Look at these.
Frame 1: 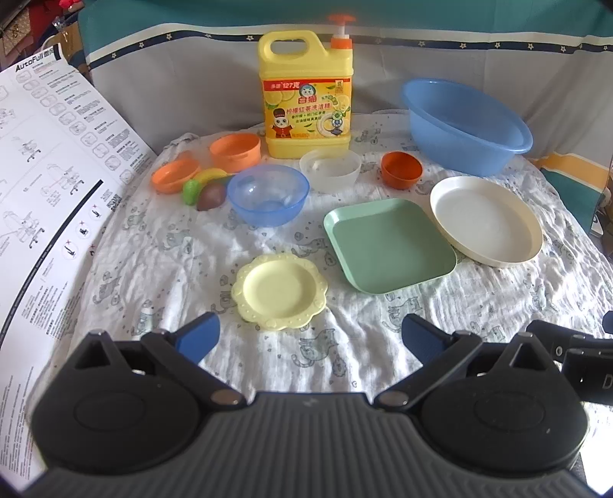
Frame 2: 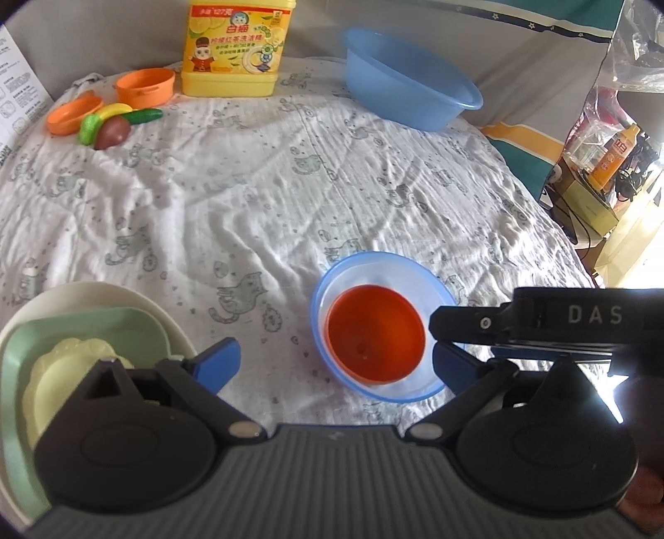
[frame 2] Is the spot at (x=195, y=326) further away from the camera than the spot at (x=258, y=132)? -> no
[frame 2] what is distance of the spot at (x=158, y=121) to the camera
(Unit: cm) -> Looks like 31.7 centimetres.
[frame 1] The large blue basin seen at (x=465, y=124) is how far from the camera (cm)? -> Somewhere near 54.0 centimetres.
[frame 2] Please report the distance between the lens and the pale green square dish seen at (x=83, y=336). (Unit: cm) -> 15.0 centimetres or so.
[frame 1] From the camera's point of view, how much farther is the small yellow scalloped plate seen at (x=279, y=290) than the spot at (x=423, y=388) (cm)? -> The small yellow scalloped plate seen at (x=279, y=290) sits 23.4 centimetres further back.
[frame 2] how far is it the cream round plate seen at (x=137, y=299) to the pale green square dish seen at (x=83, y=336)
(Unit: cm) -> Approximately 5.1 centimetres.
